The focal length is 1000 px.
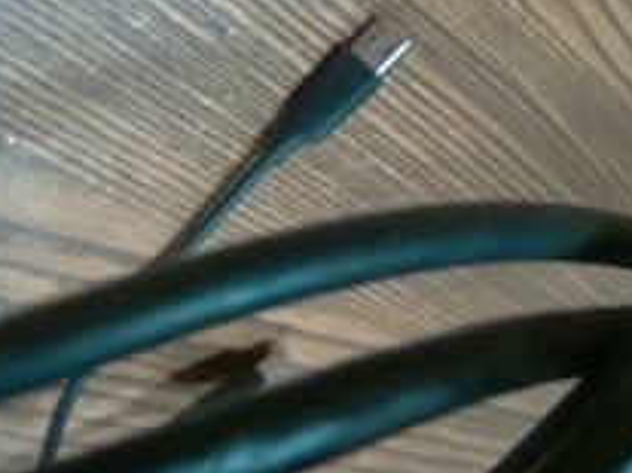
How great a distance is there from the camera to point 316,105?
278 millimetres

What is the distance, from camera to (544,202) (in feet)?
1.086

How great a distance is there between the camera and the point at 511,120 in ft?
1.034

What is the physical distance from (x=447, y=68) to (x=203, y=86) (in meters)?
0.077

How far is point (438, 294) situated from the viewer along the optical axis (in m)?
0.335

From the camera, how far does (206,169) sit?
0.273 metres

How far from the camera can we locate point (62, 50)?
0.788ft

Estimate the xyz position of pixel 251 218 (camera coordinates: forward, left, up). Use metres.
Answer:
(0.287, 0.018, 0.005)

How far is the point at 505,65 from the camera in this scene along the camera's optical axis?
0.303m

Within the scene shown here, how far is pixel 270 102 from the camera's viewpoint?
0.272 m

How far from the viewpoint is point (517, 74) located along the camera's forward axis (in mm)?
308

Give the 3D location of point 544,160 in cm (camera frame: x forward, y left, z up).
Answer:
(33.0, -7.8, 2.6)

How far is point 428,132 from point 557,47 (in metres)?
0.051

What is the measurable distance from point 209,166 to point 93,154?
0.106 feet

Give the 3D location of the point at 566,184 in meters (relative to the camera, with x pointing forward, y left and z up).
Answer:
(0.340, -0.088, 0.018)
